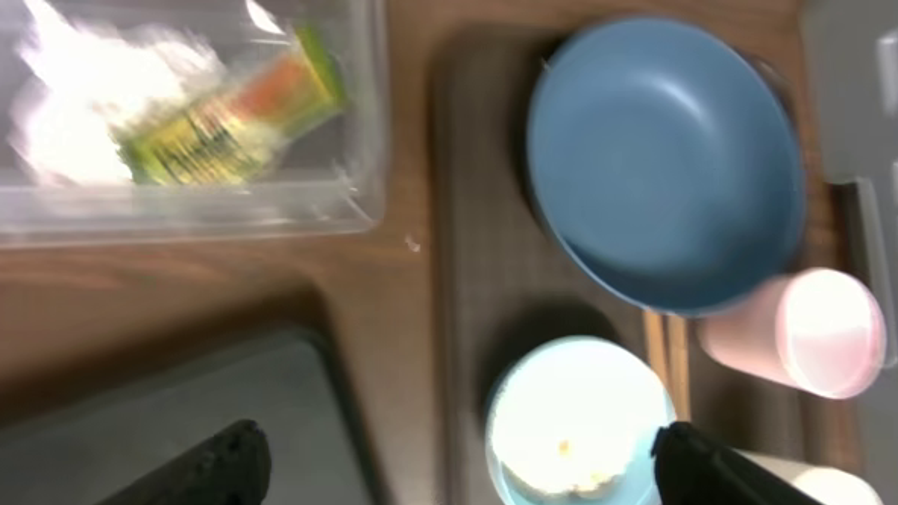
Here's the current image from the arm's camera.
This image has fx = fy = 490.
Question: Sideways move to line up with the blue plate at x=663, y=152, please. (in millimeters)
Answer: right by 155

Question: Give the horizontal offset in the image from the fingertips to the pink cup. (in millimeters)
Answer: right by 204

Question: Along the gripper's pointing direction, how far is the fingertip plane from the pink cup, in millimeters? Just the number.
Answer: 178

